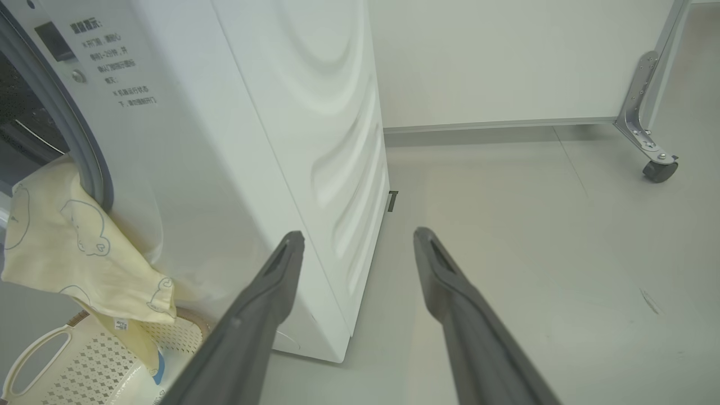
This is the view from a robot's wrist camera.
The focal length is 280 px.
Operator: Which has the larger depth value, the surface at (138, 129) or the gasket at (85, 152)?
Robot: The gasket at (85, 152).
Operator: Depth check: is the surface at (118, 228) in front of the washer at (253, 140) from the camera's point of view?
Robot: Nope.
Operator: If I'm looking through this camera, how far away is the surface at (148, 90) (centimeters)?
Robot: 15 centimeters.
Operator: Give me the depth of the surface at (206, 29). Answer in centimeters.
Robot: 16 centimeters.
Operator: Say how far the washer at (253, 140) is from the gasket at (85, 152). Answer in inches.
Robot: 6 inches.
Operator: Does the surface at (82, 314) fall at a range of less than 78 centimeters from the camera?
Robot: Yep.
